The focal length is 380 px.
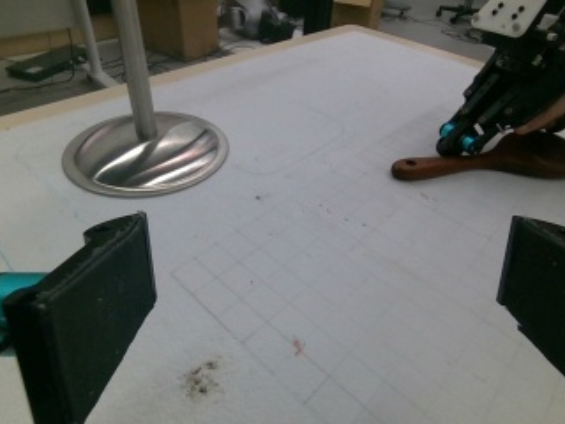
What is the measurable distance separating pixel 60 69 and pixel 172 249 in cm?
208.4

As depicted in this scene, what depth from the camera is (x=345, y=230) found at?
29.9 cm

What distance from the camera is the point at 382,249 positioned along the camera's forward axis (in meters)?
0.285

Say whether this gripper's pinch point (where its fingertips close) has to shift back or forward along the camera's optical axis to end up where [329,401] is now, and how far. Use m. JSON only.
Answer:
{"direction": "forward", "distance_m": 0.085}

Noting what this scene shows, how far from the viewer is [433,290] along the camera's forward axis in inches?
10.19

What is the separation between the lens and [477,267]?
0.912ft

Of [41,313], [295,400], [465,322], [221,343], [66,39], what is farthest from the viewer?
[66,39]

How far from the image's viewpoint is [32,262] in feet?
0.841

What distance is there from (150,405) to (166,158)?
21.8cm

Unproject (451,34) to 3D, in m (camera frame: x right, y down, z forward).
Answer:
(1.362, -1.431, 3.051)

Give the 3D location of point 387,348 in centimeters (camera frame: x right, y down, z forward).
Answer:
(6.2, 8.0, 22.3)

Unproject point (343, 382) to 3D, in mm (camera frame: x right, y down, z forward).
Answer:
(33, 92, 206)

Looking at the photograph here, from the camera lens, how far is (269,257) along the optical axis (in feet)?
0.895

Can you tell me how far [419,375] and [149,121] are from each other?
29.7cm

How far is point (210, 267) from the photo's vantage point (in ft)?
0.860

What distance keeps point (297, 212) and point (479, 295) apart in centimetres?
14.5

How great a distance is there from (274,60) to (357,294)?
0.433 metres

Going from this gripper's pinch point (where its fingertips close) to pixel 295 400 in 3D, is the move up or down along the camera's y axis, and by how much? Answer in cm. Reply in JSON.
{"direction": "down", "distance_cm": 9.0}

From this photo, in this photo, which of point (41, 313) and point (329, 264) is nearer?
point (41, 313)

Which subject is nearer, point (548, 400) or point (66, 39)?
point (548, 400)

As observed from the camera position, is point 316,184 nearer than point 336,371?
No

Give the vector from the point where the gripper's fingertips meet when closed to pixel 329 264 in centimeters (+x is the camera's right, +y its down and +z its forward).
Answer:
(2.2, 2.9, 15.8)

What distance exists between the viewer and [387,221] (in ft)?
1.017

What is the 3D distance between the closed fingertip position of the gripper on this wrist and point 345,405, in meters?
0.127

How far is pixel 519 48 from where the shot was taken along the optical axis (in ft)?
1.061

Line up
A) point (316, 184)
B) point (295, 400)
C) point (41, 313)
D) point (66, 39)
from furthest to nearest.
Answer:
point (66, 39), point (316, 184), point (295, 400), point (41, 313)
